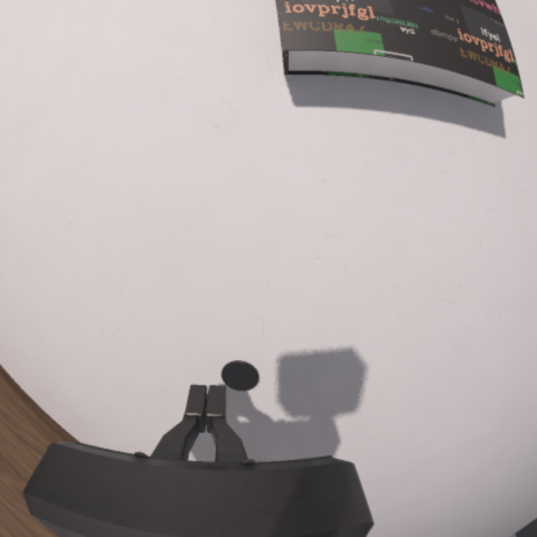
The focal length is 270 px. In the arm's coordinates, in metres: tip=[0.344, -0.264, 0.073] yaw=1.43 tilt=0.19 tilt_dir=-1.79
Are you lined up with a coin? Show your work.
Coin: at (239, 375)
Spot straight below the gripper: (224, 355)
Offset right in the picture ≈ 0.010 m
Offset up in the picture ≈ -0.012 m
Picture right, in the arm's axes = (cos(yaw), sin(yaw)) = (cos(1.43), sin(1.43)) = (0.140, 0.990)
Picture up, in the arm's axes = (-sin(yaw), cos(yaw)) = (-0.990, 0.140)
Move = offset right × picture right + offset up × picture up = 0.010 × (0.140, 0.990) + (-0.012) × (-0.990, 0.140) = (0.013, 0.008) m
Goal = tip + move = (0.344, -0.264) + (0.013, 0.008) = (0.357, -0.256) m
Length of the move = √(0.013² + 0.008²) = 0.015 m
Lined up (within 0.02 m)? 0.015 < 0.02, so yes
